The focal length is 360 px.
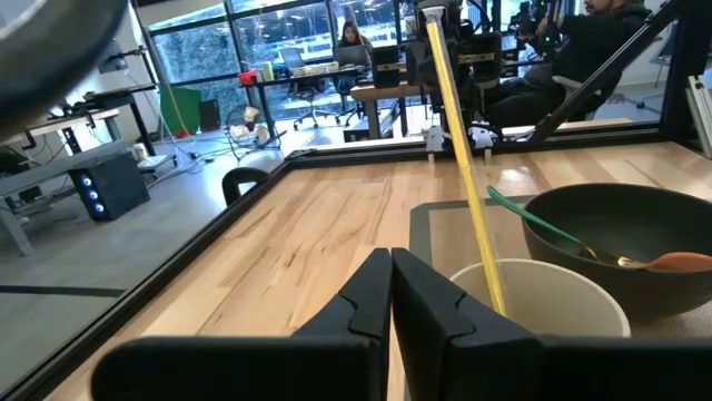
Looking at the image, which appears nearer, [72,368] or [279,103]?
[72,368]

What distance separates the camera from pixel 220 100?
493.4 centimetres

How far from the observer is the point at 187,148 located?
502.4cm

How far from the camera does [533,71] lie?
2153 mm

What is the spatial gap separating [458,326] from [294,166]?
0.785m

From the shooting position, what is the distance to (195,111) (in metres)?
4.879

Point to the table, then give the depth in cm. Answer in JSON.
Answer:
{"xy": [323, 212], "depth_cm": 58.5}

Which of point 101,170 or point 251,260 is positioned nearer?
point 251,260

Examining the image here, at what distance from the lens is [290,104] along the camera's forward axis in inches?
188.02

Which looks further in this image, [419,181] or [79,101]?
[79,101]

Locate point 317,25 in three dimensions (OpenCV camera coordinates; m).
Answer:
(-0.508, -2.213, 4.436)

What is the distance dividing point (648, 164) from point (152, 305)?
73.3 centimetres

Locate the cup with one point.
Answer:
(544, 303)

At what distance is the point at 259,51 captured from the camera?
15.221ft

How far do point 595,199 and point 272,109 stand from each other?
4.846 m

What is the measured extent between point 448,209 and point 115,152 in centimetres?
374.3

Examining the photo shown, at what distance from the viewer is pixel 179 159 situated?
4.660 meters

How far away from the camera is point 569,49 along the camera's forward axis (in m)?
1.920

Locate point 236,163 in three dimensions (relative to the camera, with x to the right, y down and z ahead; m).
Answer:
(-1.452, -0.486, 4.273)
